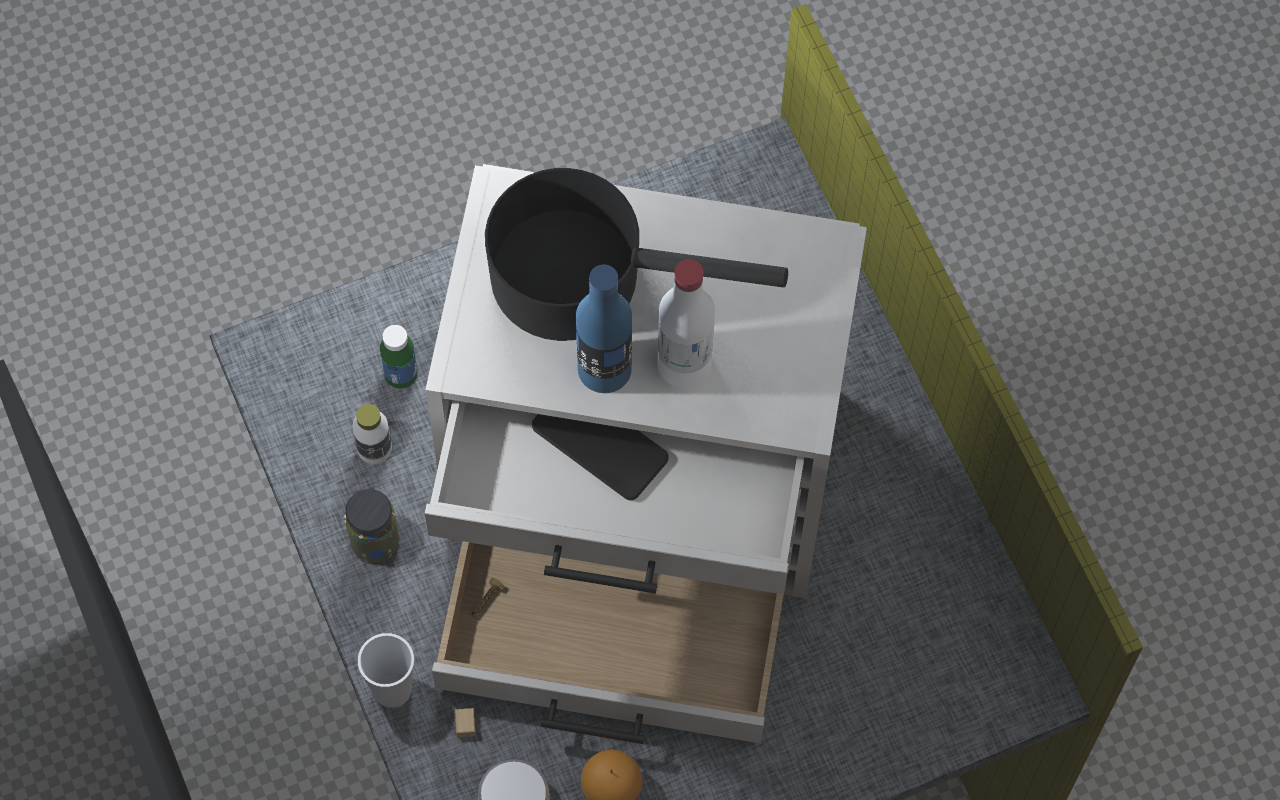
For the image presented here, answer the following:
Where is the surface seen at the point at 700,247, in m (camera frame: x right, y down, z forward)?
(0.068, -0.172, 3.357)

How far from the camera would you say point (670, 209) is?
3376 mm

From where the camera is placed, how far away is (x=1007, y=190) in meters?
4.816

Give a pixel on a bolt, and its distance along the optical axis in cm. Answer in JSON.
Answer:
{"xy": [488, 595], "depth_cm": 364.3}

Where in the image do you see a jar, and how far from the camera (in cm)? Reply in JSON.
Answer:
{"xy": [371, 526], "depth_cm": 360.1}

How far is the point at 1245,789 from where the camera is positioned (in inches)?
173.93

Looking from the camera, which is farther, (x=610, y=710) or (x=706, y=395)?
(x=610, y=710)

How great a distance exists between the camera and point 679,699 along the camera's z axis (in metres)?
3.549

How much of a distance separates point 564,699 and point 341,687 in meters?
0.982

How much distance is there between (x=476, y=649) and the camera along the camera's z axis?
11.908ft

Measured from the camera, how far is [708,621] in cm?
364.6

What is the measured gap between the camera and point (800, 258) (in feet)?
10.997

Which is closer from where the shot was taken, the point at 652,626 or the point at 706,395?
the point at 706,395

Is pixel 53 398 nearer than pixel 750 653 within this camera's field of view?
No

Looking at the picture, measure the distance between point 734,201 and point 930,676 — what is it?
69.3 cm

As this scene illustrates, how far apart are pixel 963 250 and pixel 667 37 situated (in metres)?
0.615

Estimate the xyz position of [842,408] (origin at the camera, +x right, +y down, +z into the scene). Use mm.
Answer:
(258, 11, 3783)

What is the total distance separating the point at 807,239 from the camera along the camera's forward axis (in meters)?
3.362

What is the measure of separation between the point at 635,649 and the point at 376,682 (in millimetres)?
319
